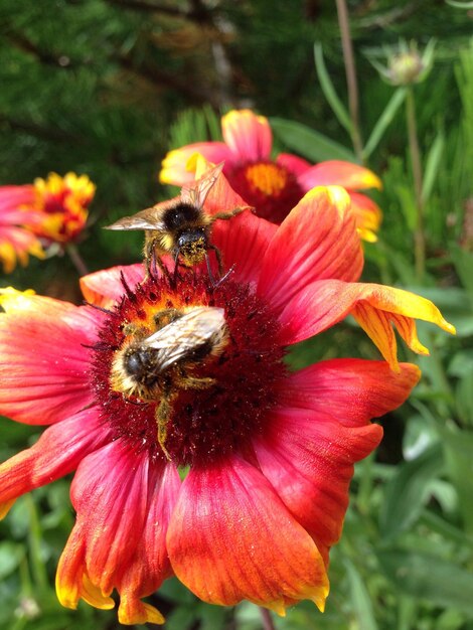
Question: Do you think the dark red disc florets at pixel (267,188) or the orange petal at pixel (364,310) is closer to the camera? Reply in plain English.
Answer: Of the dark red disc florets at pixel (267,188) and the orange petal at pixel (364,310), the one in front from the camera's view is the orange petal.

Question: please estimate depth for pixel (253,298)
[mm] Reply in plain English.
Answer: The distance between the lens and pixel (253,298) is 149 mm.

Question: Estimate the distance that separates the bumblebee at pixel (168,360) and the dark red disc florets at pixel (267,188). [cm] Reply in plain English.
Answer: Measured point to point, the bumblebee at pixel (168,360) and the dark red disc florets at pixel (267,188) are 7.6 cm apart.

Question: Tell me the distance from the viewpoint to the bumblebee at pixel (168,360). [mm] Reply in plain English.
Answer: The depth of the bumblebee at pixel (168,360) is 125 mm.

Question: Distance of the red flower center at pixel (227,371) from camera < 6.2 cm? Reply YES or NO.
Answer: NO

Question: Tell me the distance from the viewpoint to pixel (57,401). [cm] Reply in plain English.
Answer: In camera coordinates, pixel (57,401) has a depth of 15.1 cm.

